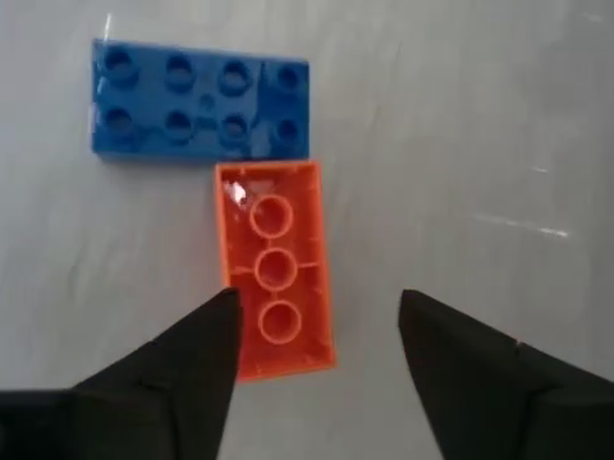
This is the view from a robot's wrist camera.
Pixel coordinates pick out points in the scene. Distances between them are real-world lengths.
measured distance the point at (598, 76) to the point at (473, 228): 97 mm
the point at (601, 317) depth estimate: 195 mm
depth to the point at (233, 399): 143 mm
